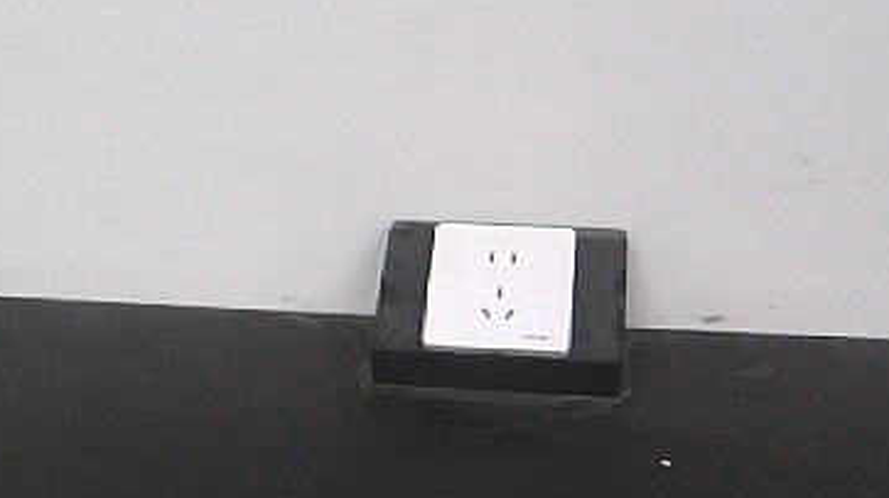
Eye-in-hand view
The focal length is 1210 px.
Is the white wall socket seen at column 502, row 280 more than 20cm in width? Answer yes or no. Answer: no
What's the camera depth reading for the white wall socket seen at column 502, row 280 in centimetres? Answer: 71.0
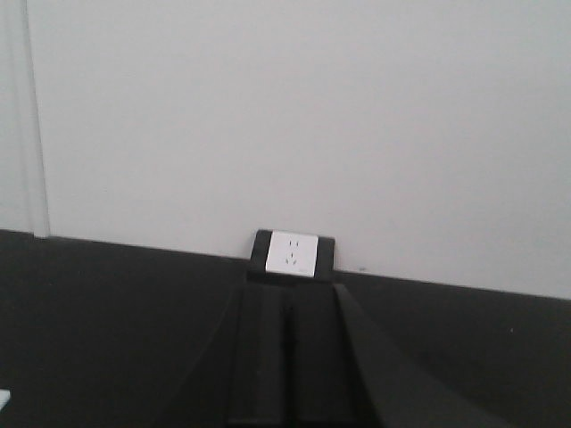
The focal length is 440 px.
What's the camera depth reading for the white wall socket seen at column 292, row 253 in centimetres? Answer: 77.5
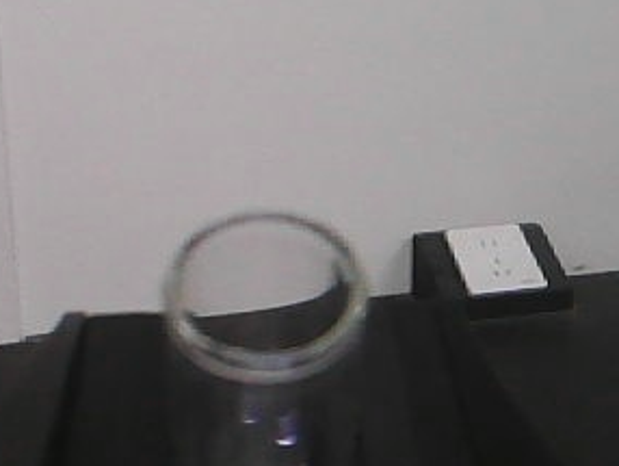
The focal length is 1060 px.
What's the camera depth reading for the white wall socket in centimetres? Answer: 112.0
